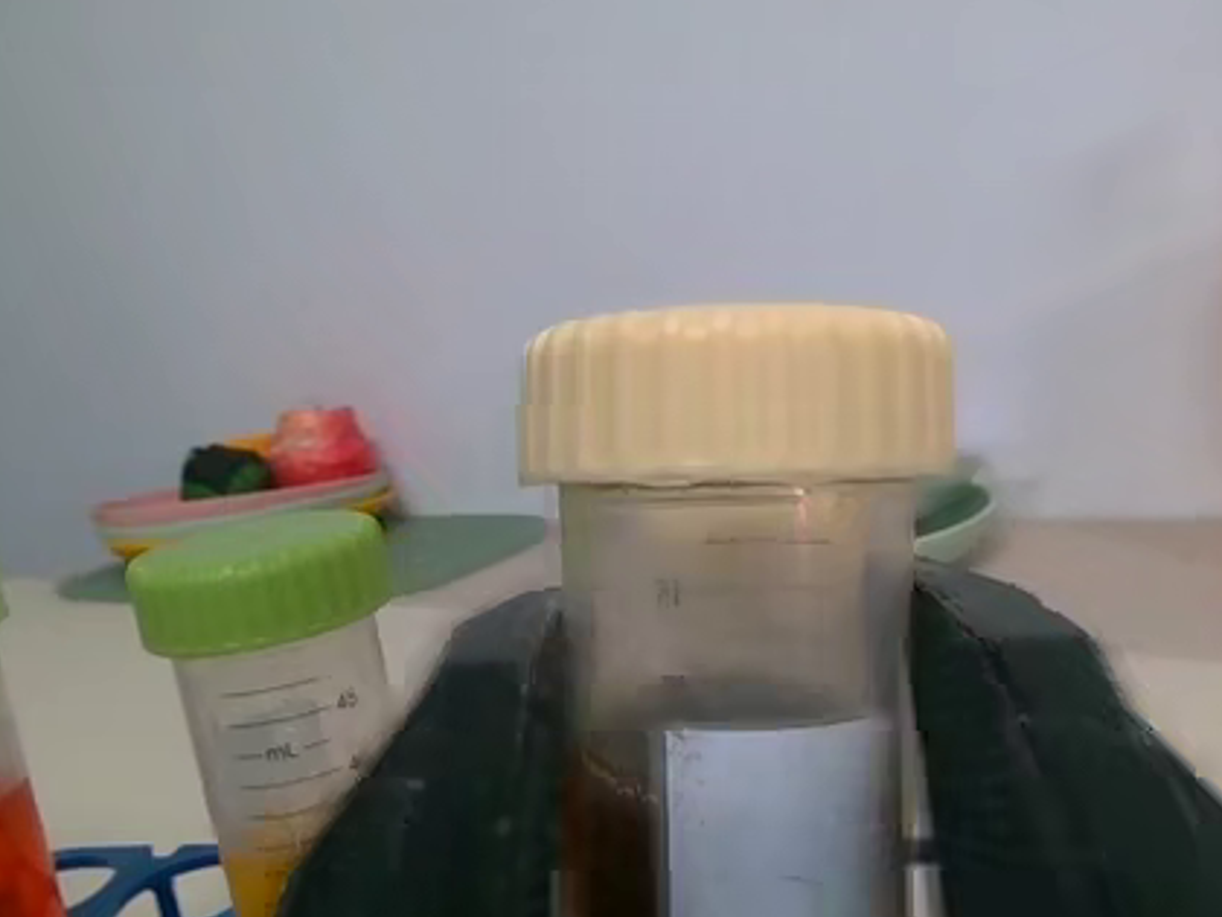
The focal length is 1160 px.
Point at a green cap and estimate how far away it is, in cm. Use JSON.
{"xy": [251, 586], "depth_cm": 14.2}
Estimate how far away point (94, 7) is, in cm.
82.9
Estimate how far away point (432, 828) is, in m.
0.07
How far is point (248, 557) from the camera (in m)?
0.14
